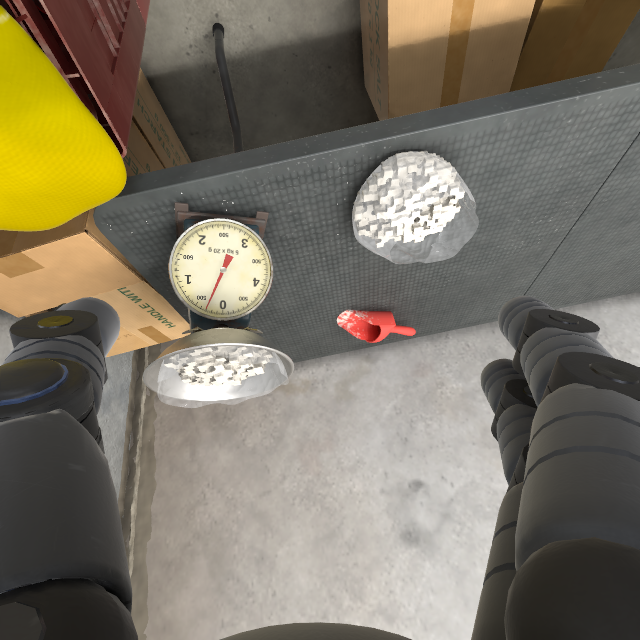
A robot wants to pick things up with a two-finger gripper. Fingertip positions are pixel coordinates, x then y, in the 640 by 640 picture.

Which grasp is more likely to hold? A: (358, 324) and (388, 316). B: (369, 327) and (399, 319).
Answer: B

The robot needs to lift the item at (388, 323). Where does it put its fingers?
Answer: [[368, 324], [395, 321]]

